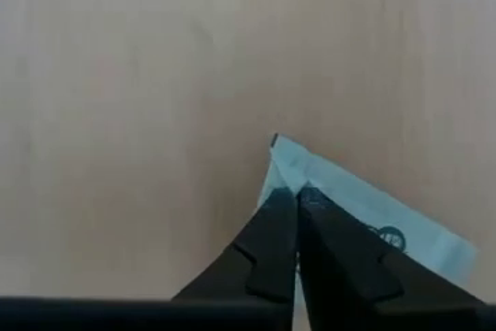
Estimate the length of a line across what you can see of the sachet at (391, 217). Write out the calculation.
True size ≈ 5.6 cm
Edges: (268, 170), (475, 250)
Size in the image = √((475 − 268)² + (250 − 170)²) = 222 px
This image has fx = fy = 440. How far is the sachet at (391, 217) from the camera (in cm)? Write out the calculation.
Distance from the camera = focal length × true size ÷ size in the image = 440 × 5.6 ÷ 222 = 11.1 cm
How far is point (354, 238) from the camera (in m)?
0.077
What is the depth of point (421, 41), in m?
0.110
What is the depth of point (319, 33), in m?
0.110
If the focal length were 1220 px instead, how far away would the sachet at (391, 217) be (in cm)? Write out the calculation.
Distance from the camera = focal length × true size ÷ size in the image = 1220 × 5.6 ÷ 222 = 30.8 cm
